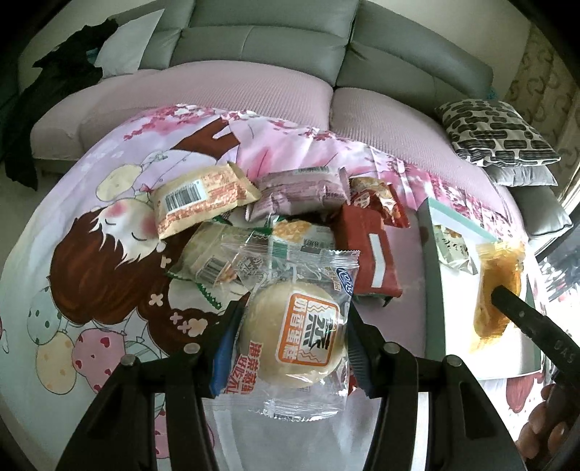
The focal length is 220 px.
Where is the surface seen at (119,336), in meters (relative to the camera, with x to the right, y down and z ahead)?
(-0.138, 0.070, 0.131)

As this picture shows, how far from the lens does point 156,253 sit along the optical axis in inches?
7.00

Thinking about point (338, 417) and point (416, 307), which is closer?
point (338, 417)

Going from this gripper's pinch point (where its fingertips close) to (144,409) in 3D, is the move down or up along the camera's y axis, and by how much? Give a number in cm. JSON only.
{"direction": "down", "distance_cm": 1.9}

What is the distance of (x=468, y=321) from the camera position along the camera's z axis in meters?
0.194

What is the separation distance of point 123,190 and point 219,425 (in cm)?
25.2

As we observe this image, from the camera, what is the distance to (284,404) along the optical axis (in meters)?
0.086

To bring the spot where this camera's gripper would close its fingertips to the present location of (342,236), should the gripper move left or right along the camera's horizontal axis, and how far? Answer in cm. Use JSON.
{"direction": "right", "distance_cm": 4.4}

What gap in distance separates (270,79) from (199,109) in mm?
317

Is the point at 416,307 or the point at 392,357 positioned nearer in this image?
the point at 392,357

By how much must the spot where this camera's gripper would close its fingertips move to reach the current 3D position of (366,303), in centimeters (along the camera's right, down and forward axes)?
(7.1, 1.4, 6.1)

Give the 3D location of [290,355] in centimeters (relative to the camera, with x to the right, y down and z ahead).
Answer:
(0.1, 4.4, 8.5)

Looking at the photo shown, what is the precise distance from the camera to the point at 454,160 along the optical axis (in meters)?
0.431

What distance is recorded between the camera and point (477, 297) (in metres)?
0.215

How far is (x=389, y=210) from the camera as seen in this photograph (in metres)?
0.210

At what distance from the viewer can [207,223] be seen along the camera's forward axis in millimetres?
187

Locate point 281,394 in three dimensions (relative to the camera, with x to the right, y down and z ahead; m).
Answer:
(-0.003, 0.065, 0.085)

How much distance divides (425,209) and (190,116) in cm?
39.8

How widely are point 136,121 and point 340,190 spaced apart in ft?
1.256

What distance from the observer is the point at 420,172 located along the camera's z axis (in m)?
0.345

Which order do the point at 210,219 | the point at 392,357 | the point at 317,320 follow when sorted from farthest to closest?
1. the point at 210,219
2. the point at 317,320
3. the point at 392,357

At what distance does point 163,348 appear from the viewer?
0.138m

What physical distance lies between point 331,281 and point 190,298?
0.117 metres

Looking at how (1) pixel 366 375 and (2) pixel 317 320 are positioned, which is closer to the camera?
(1) pixel 366 375

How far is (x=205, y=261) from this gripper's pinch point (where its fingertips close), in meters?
0.074

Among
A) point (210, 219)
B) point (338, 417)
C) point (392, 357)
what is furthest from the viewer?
point (210, 219)

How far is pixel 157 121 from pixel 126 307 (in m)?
0.319
